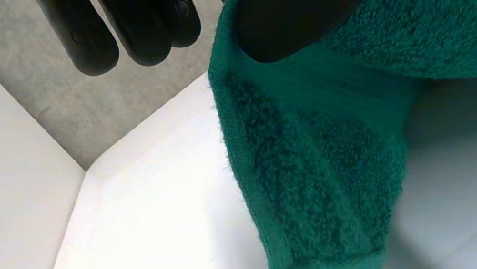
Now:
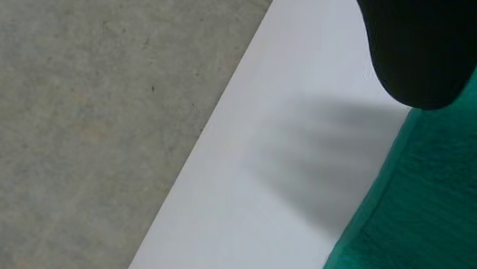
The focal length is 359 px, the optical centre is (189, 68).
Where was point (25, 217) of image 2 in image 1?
[66, 68]
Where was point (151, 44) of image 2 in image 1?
out of view
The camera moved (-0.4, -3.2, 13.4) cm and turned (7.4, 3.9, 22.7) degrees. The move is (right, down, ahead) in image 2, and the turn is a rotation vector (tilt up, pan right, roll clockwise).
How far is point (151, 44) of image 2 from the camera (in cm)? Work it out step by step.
Same point in image 1: out of view, so can't triangulate
Estimated depth: about 53.8 cm
